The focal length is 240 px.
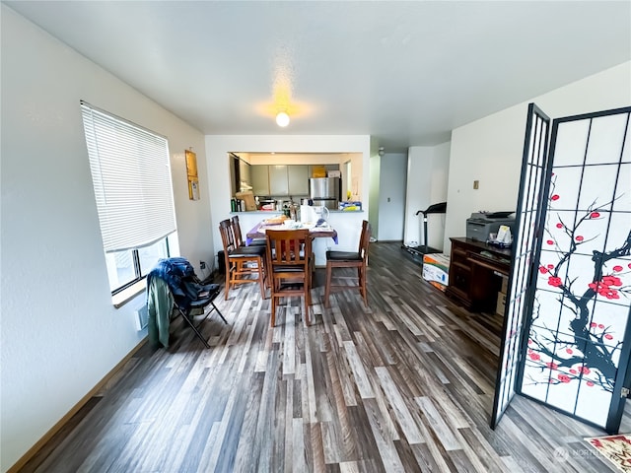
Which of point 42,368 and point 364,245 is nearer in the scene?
point 42,368

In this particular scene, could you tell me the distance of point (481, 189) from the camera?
338 centimetres

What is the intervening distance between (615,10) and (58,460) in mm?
3869

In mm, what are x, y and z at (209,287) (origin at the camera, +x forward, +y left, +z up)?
(2510, 1108, -531)

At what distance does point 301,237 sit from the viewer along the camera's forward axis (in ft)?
7.91

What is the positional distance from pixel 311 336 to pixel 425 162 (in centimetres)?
491

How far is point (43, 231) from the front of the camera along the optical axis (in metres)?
1.40

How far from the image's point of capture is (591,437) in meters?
1.36

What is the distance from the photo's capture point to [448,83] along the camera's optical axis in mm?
2188

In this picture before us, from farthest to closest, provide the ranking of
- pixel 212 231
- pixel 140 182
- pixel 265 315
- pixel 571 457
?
pixel 212 231
pixel 265 315
pixel 140 182
pixel 571 457

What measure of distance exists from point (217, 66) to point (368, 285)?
3117 millimetres

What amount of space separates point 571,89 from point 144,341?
182 inches

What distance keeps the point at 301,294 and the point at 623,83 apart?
10.6 ft

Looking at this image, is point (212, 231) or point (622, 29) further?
point (212, 231)

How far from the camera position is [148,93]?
7.72 feet

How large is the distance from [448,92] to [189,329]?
11.7 feet

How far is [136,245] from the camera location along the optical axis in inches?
86.7

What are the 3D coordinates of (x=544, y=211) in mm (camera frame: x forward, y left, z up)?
(1462, -1396, 153)

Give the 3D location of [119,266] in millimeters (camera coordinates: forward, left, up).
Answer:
(2297, 1872, -288)

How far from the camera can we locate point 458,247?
297cm

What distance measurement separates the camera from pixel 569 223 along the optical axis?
141 centimetres

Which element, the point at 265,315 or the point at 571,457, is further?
the point at 265,315

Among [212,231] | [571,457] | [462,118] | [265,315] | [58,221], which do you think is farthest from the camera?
[212,231]
